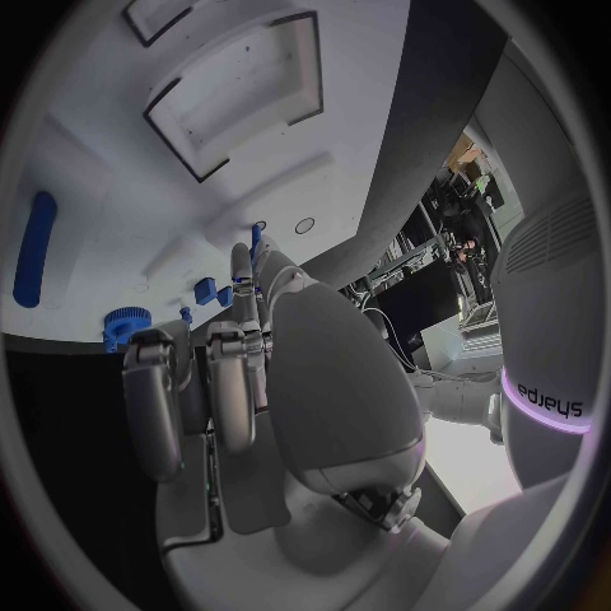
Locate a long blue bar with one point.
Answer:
(33,247)

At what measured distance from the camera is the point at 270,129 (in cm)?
6.4

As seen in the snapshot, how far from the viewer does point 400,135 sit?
0.114 meters

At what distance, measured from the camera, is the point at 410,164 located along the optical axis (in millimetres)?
158

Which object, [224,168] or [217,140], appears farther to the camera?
[224,168]

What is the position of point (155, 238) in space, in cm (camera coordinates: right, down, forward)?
(-10.7, -3.9, 9.5)

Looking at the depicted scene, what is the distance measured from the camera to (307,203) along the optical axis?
145 mm

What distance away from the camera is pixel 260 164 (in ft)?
0.312

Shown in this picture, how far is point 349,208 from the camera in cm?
18.8

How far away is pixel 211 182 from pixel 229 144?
3.6 cm

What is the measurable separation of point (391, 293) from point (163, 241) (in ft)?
5.018

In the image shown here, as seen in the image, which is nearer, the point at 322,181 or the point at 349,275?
the point at 322,181

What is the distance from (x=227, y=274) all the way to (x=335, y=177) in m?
0.139

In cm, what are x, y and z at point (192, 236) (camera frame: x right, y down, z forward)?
(-8.6, -4.4, 11.5)

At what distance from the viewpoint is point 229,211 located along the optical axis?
0.115 metres

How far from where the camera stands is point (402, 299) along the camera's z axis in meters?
1.287

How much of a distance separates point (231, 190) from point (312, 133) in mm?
62

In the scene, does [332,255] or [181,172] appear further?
[332,255]
